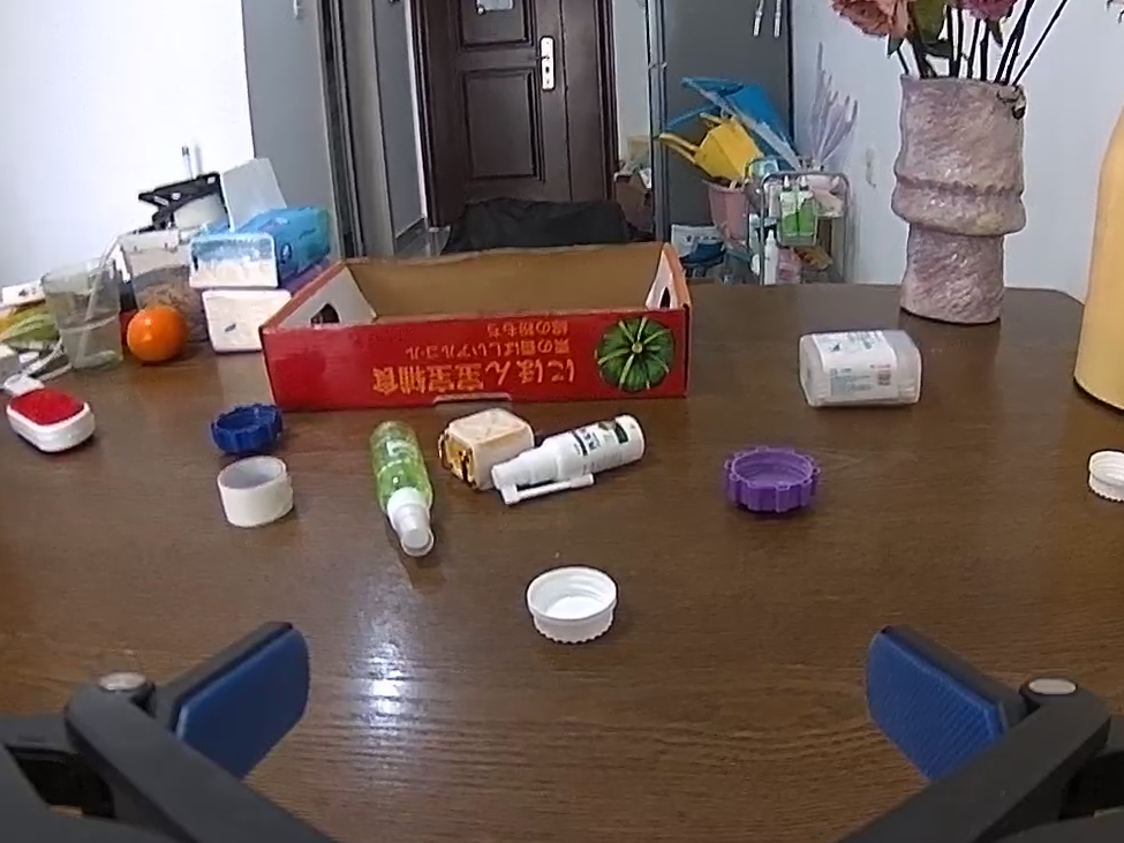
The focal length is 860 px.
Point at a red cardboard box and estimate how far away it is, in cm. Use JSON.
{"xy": [552, 322], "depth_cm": 61.9}
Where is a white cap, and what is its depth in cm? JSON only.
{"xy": [572, 603], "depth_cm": 39.5}
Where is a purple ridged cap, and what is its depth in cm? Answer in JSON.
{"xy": [770, 479], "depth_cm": 49.7}
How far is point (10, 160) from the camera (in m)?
2.85
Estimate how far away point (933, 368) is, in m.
0.68
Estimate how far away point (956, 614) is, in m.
0.39
